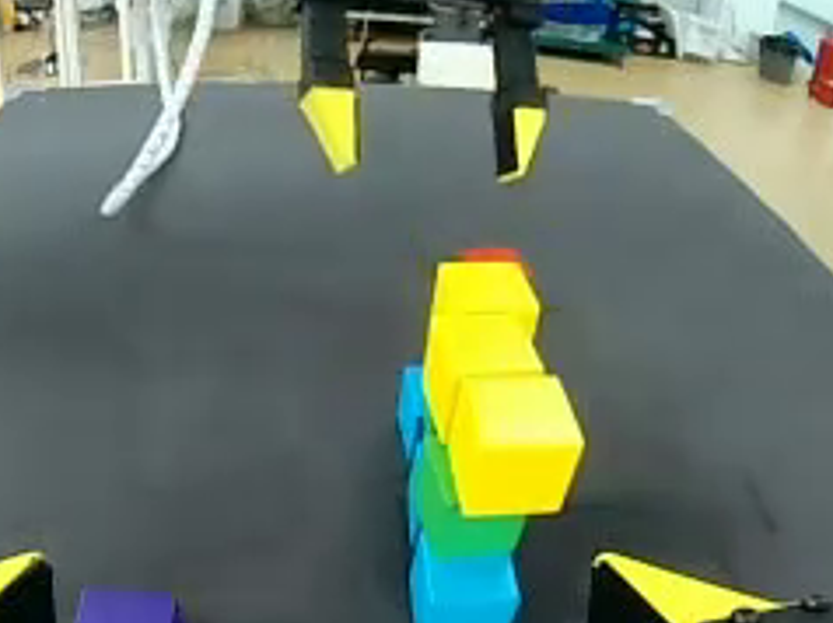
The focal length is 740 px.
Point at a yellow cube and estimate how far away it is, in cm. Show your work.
Pixel: (516, 435)
Opposite edges: (516, 376), (516, 512)
Span in pixels = 512 − 376 = 136 px
True span ≈ 3.9 cm
Distance from the camera = focal length × true span / span in pixels = 740 × 3.9 / 136 = 21.2 cm
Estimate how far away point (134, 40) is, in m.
2.617
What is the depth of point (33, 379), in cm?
33.4
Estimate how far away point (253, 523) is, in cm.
27.3
